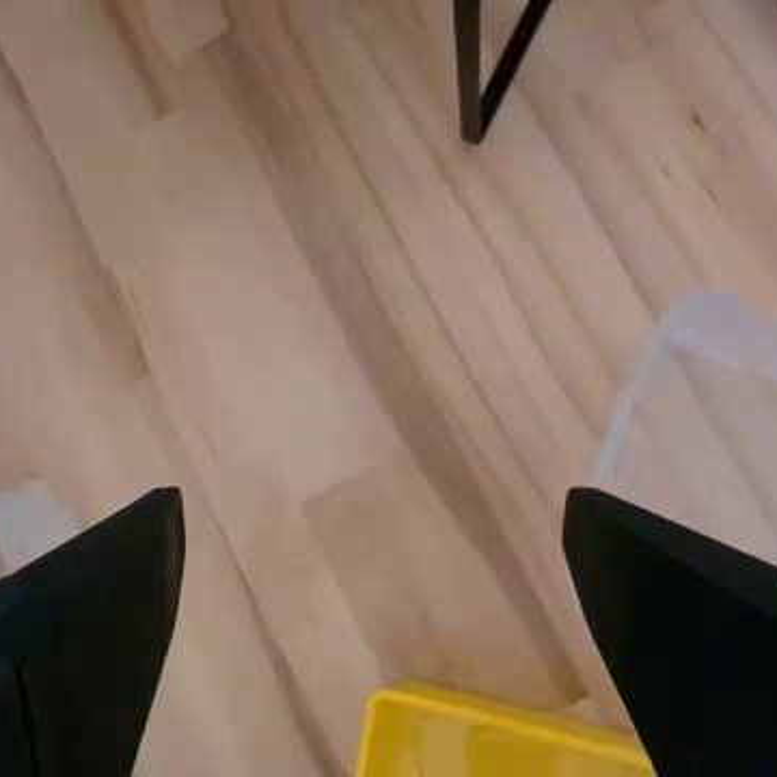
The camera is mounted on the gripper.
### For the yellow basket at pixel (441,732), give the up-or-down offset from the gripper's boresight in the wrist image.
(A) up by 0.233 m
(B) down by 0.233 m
B

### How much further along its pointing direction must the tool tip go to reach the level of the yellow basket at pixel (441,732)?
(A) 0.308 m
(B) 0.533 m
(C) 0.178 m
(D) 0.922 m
C

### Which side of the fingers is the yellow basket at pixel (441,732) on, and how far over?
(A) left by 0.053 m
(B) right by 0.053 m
B

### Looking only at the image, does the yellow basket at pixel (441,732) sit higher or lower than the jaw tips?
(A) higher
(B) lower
B

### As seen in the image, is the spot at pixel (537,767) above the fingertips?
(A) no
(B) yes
A

